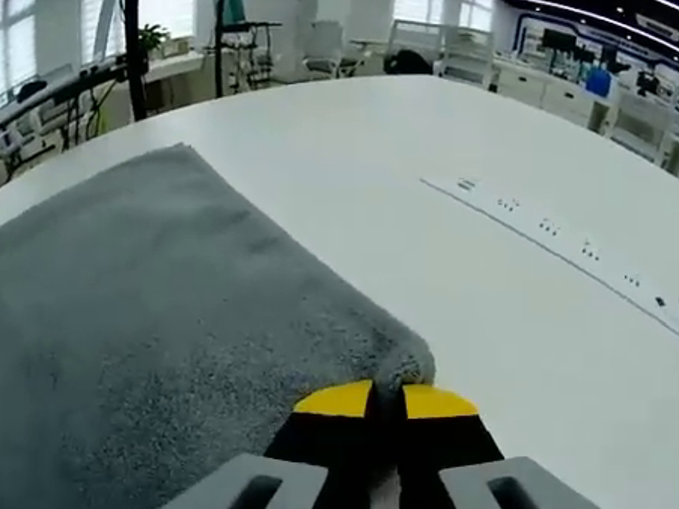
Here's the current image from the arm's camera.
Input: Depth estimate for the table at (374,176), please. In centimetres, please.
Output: 27.2 cm.
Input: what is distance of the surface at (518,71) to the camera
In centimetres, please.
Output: 189.7 cm.
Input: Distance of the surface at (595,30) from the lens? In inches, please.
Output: 135.5 in.
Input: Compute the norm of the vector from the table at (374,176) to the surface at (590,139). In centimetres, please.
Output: 54.7 cm.
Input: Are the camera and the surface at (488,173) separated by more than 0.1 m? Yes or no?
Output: Yes.
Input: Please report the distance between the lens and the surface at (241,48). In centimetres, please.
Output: 176.8 cm.
